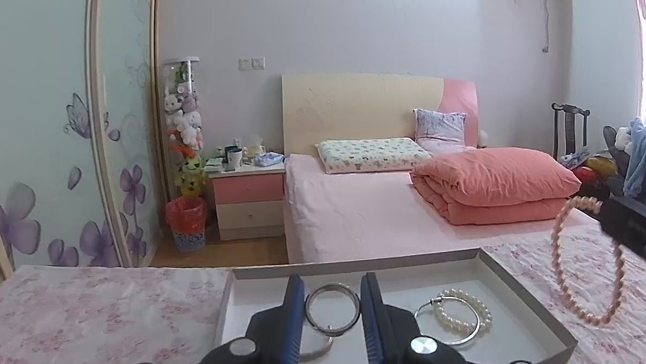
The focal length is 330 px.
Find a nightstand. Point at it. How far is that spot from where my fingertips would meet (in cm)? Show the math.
Where the fingertips would meet: at (332, 290), depth ~ 13.1 cm
Nightstand: at (248, 193), depth ~ 196.1 cm
Ahead = object depth - fingertip depth = 196.1 - 13.1 = 183.0 cm
Right of the fingertips ~ -50.7 cm
Down from the fingertips ~ -9.6 cm
Straight-line distance = sqrt(ahead**2 + right**2 + down**2) = sqrt(183.0**2 + (-50.7)**2 + (-9.6)**2) = 190.1 cm
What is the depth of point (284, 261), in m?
1.826
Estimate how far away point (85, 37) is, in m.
1.003
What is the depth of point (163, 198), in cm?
210.4
